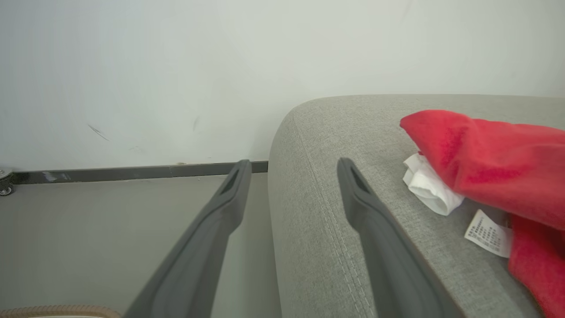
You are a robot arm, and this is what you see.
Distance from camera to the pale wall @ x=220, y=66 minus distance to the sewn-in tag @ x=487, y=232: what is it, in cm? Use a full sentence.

Depth-wise, the pale wall @ x=220, y=66 exceeds the sewn-in tag @ x=487, y=232 by 38.5 cm.

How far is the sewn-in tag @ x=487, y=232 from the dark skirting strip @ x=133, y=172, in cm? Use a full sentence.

The actual distance between the sewn-in tag @ x=487, y=232 and the dark skirting strip @ x=133, y=172 is close to 85.2 cm.

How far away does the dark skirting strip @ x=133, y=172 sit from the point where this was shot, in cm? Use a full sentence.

Seen from the camera, the dark skirting strip @ x=133, y=172 lies at a depth of 71.0 cm.

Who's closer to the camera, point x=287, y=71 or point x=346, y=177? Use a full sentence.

Checking point x=287, y=71 against point x=346, y=177, the one with less depth is point x=346, y=177.

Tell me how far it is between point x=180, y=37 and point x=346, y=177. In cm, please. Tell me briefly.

The distance separating point x=180, y=37 and point x=346, y=177 is roughly 57.1 cm.

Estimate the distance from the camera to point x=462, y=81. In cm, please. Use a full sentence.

From where the picture was taken, point x=462, y=81 is about 62.0 cm away.

